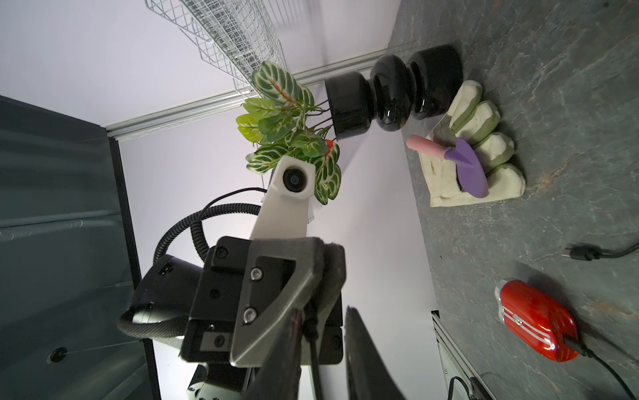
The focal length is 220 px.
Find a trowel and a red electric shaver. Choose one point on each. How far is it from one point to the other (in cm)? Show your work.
Trowel: pixel (471, 176), depth ≈ 29.3 cm
Red electric shaver: pixel (537, 325), depth ≈ 20.9 cm
Difference in the image plane ≈ 13.6 cm
Depth difference = 29.3 - 20.9 = 8.4 cm
Total distance = √(difference in the image plane² + depth difference²) = √(13.6² + 8.4²) = 16.0 cm
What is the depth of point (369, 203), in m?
0.66
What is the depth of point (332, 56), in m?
0.64
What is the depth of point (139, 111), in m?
0.72
